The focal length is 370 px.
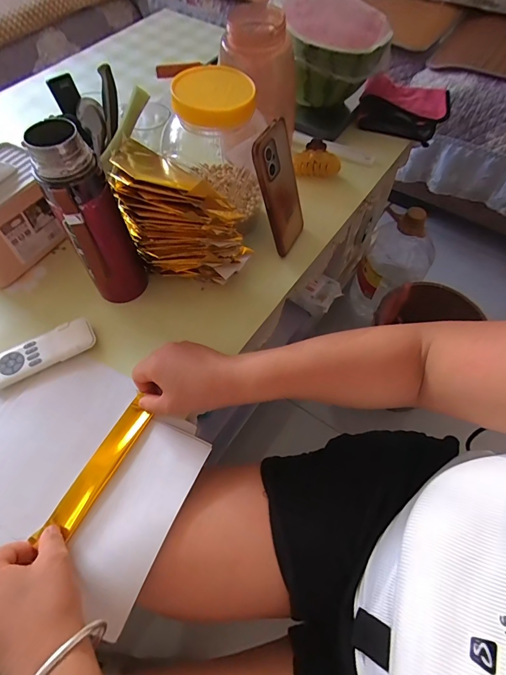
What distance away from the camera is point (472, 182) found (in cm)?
107.7

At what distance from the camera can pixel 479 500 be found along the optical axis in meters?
0.272

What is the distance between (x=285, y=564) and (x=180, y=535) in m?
0.117

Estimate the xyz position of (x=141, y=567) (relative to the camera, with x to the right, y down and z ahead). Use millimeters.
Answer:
(-103, 212, 338)

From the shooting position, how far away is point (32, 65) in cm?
115.0

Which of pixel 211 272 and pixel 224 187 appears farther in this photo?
pixel 224 187

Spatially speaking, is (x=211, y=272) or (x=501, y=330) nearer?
(x=501, y=330)

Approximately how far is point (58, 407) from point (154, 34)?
0.948 meters

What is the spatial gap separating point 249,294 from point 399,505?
1.023ft

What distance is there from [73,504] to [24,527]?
48 millimetres

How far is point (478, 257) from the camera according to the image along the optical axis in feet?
3.943

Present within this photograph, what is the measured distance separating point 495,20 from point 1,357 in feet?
5.675

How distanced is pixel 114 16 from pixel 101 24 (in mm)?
76

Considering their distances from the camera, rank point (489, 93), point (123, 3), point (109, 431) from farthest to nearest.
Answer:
point (123, 3) > point (489, 93) > point (109, 431)

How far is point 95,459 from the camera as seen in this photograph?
401mm

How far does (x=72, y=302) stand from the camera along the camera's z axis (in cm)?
50.2

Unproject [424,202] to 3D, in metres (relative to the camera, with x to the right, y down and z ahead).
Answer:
(0.599, -0.470, 1.279)

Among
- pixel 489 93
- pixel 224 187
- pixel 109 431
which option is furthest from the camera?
pixel 489 93

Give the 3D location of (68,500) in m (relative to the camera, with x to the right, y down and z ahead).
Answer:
(-0.190, 0.168, 0.377)

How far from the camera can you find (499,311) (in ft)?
4.096

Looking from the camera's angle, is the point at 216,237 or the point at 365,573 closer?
the point at 365,573

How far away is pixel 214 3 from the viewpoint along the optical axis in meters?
1.162

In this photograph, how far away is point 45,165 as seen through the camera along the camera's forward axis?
0.335 meters
